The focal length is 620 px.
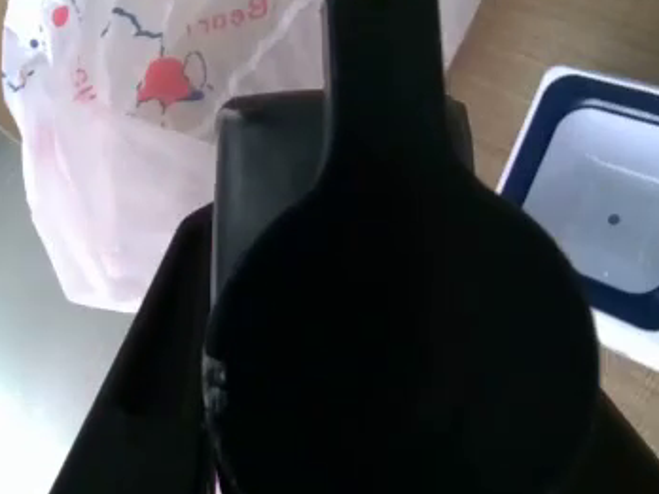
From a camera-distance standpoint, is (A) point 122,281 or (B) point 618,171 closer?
(B) point 618,171

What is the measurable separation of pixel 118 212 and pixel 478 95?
0.227 m

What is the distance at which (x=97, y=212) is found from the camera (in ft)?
1.206

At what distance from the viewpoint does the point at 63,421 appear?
1.488 metres

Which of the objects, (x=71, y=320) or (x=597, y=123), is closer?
(x=597, y=123)

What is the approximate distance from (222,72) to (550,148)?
0.254m

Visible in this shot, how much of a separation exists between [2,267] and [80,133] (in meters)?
1.513

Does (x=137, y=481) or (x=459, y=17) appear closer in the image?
(x=137, y=481)

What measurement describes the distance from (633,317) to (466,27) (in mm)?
184

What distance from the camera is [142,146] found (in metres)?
0.408

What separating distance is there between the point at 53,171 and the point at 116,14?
12.0cm

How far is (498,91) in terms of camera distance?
363mm

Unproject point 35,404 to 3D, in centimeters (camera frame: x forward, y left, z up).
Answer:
(154.0, 77.0, -41.1)

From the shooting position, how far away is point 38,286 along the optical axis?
159.1cm

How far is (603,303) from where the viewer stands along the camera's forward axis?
0.889ft

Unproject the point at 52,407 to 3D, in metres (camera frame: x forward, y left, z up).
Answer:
(1.510, 0.709, -0.412)

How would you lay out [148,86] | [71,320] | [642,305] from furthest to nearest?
[71,320] → [148,86] → [642,305]

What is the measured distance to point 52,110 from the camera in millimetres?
348

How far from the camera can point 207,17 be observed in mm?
453

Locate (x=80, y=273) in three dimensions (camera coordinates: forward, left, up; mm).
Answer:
(355, 148, -16)

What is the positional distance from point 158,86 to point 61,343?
1257 mm

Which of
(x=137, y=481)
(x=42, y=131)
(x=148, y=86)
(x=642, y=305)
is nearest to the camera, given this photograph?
(x=137, y=481)

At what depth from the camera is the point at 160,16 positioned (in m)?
0.417
